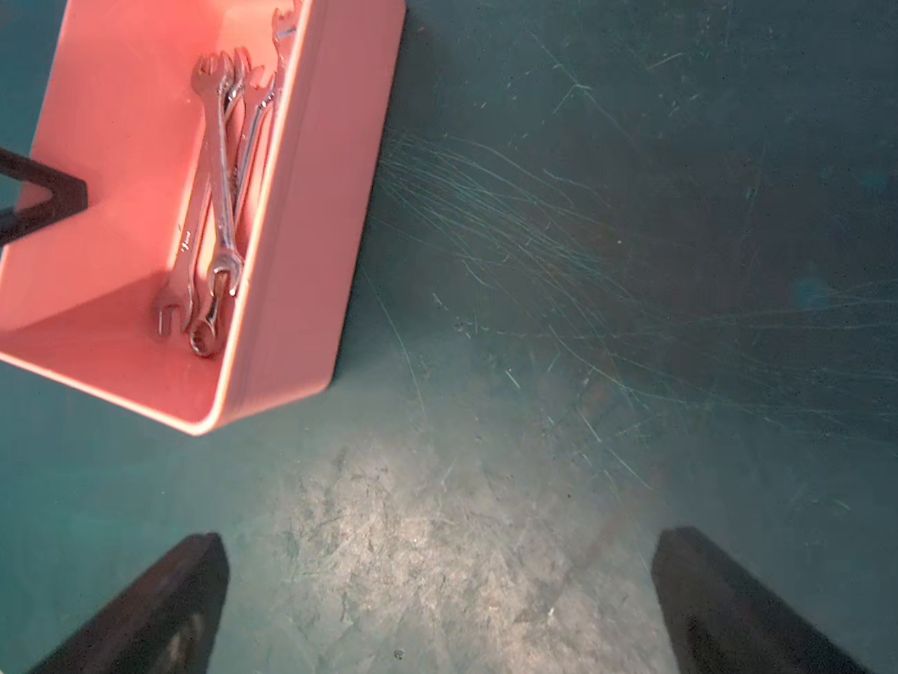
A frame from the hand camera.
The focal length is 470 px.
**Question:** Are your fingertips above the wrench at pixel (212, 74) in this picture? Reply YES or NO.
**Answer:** NO.

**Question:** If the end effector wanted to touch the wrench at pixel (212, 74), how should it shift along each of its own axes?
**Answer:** 137 millimeters to the left; 81 millimeters up; 256 millimeters forward.

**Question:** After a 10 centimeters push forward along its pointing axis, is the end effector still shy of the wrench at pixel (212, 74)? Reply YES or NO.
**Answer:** YES.

